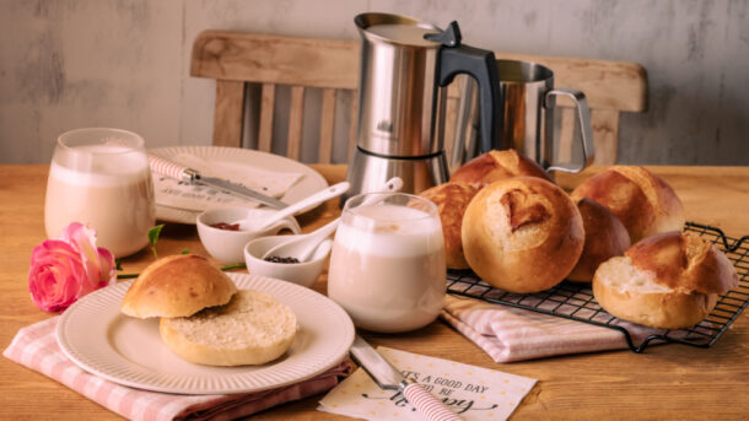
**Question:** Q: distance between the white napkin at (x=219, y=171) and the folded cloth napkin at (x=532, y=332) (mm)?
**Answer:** 451 millimeters

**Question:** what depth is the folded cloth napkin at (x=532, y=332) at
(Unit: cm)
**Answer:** 96.4 centimeters

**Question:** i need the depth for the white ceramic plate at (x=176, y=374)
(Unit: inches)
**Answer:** 34.2 inches

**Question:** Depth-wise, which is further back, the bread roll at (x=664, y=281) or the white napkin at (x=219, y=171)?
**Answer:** The white napkin

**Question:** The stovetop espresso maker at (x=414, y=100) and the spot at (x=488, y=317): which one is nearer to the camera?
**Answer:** The spot at (x=488, y=317)

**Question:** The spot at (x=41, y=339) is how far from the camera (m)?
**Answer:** 0.910 meters

